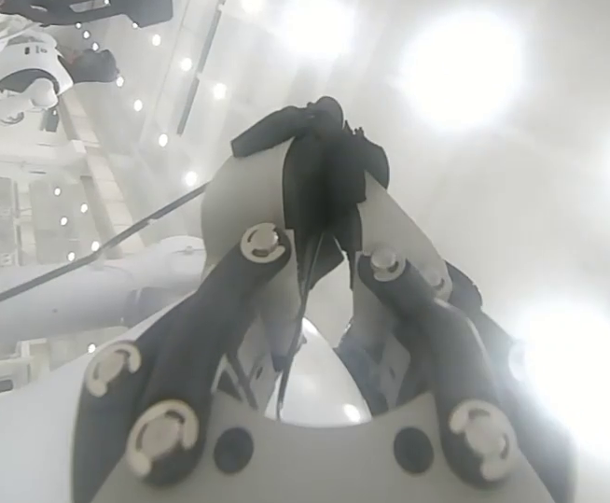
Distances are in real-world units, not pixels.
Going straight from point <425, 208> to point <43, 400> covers 2.90 m.
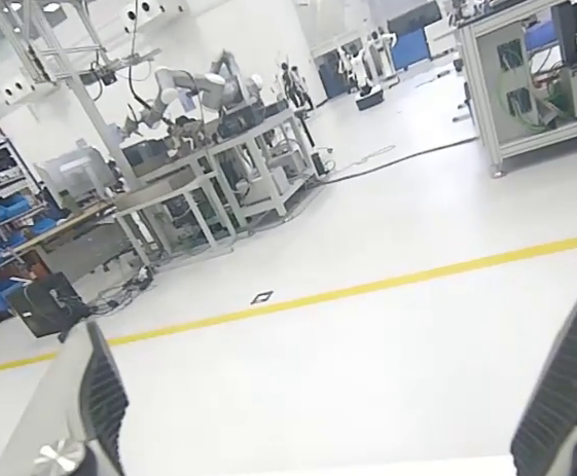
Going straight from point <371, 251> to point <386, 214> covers 0.56 m.
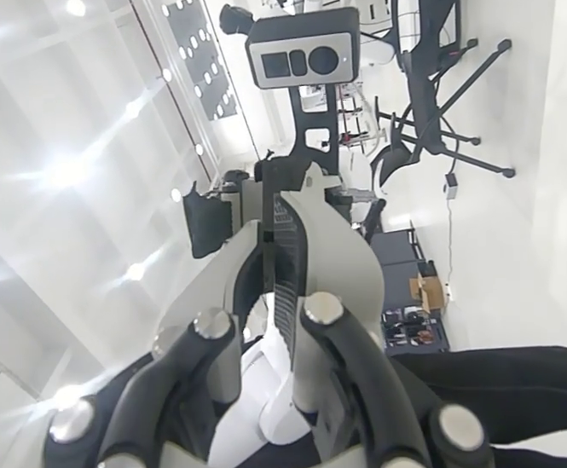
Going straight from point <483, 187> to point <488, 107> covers 0.57 m.
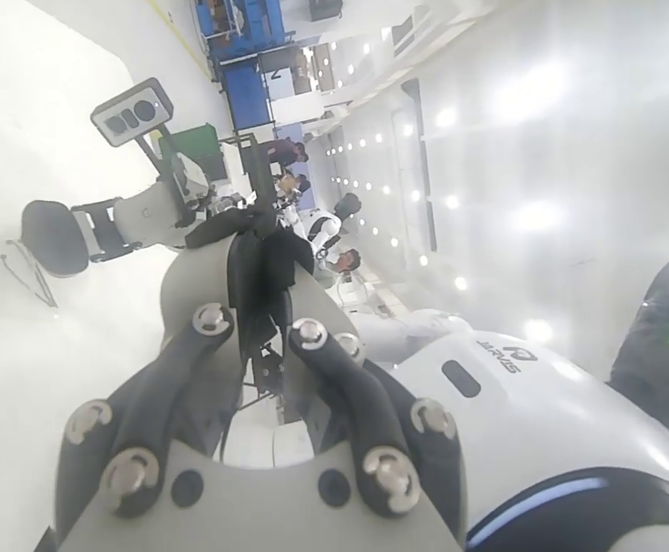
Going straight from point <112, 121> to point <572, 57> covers 5.17 m.
